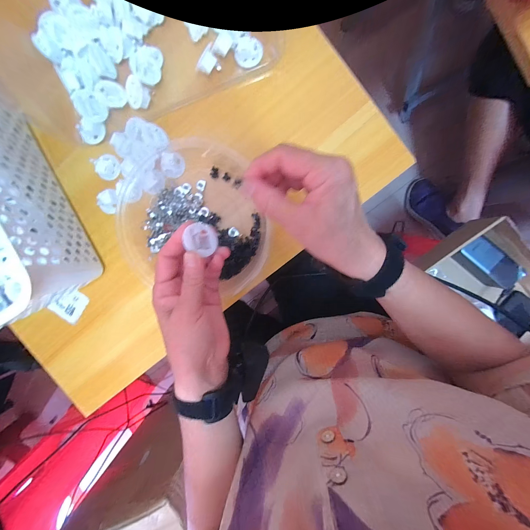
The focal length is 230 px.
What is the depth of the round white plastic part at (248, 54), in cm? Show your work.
Endpoints: (248, 35), (248, 69)
Physical span ~ 4.0 cm
Apparent span = 69 - 35 = 34 px
Distance from the camera = focal length * physical span / apparent span = 230 * 4.0 / 34 = 27.1 cm
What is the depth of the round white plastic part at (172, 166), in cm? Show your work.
Endpoints: (172, 151), (172, 179)
Physical span ~ 3.7 cm
Apparent span = 179 - 151 = 28 px
Distance from the camera = focal length * physical span / apparent span = 230 * 3.7 / 28 = 30.4 cm
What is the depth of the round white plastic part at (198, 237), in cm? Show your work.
Endpoints: (181, 240), (218, 240)
Physical span ~ 3.6 cm
Apparent span = 218 - 181 = 37 px
Distance from the camera = focal length * physical span / apparent span = 230 * 3.6 / 37 = 22.4 cm
